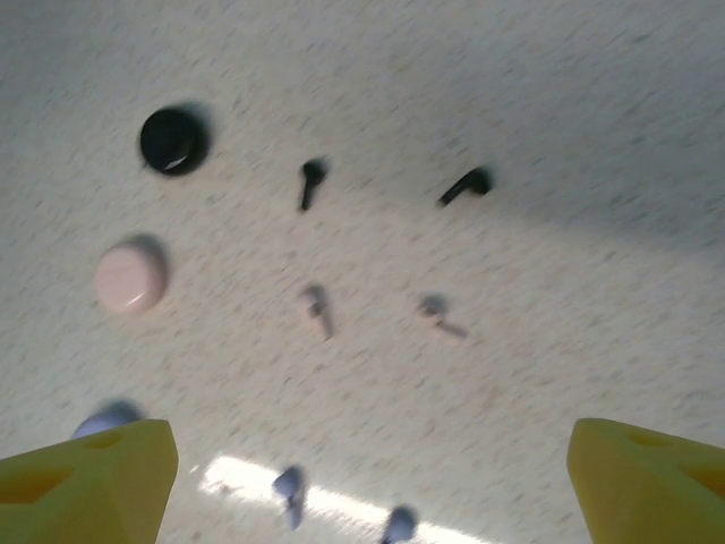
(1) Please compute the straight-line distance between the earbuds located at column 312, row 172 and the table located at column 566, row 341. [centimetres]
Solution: 18.3 centimetres
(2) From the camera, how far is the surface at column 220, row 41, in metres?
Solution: 0.319 metres
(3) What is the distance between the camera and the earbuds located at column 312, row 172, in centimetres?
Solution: 28.4 centimetres
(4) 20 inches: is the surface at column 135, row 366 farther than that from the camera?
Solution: no
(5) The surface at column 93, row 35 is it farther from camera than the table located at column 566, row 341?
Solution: yes
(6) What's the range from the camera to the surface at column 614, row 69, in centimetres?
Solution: 25.6 centimetres
